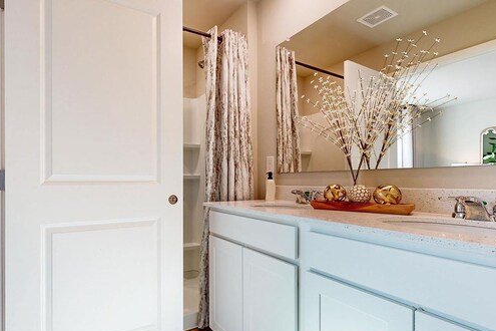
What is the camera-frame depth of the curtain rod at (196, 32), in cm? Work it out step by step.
Edge pixels: (182, 28), (211, 36)
Actual span across the view ≈ 21.6 cm
Apparent span = √((211 - 182)² + (36 - 28)²) = 30 px
Focal length ≈ 280 px
Depth = focal length · actual span / apparent span = 280 · 21.6 / 30 = 201.6 cm
